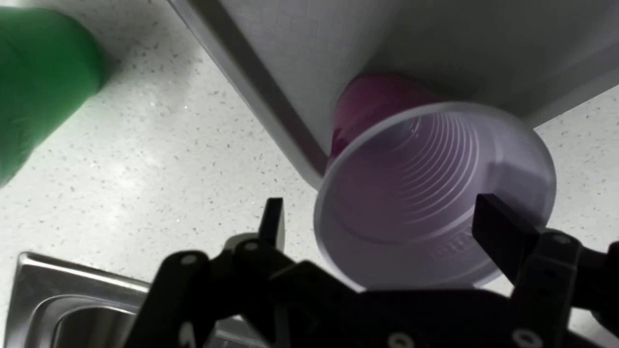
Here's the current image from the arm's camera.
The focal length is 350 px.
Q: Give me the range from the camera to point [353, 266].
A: 16.1cm
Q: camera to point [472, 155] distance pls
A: 17.9cm
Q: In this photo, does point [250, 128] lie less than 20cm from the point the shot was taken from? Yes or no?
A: no
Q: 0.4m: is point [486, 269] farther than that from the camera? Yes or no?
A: no
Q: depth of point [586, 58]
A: 22.1cm
